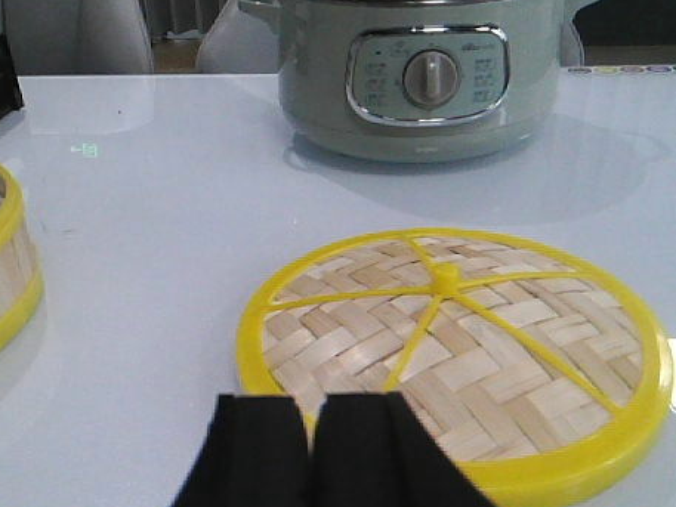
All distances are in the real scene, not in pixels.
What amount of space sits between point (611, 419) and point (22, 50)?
920 millimetres

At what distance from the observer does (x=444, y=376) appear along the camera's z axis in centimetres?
33.0

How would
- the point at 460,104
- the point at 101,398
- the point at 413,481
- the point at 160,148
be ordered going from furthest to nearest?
the point at 160,148, the point at 460,104, the point at 101,398, the point at 413,481

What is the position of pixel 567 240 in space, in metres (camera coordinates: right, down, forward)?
(0.154, -0.009, 0.500)

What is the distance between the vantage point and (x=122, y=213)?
0.547m

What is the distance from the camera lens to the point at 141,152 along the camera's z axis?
65.0 centimetres

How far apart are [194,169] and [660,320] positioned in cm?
37.6

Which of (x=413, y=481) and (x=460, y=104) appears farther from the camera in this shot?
(x=460, y=104)

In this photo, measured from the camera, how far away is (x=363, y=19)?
1.750 feet

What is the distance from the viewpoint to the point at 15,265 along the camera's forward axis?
0.413 m

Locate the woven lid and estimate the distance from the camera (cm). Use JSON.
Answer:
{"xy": [456, 343], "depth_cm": 34.5}

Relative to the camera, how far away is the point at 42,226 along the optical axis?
530 mm

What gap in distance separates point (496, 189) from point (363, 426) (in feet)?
1.587

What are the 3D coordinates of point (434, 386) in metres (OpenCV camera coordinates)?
(0.042, 0.059, 0.325)

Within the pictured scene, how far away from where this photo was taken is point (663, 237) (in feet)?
1.646

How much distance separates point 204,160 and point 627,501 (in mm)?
441

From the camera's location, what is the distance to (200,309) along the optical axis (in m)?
0.434

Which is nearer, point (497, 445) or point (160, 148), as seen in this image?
point (497, 445)
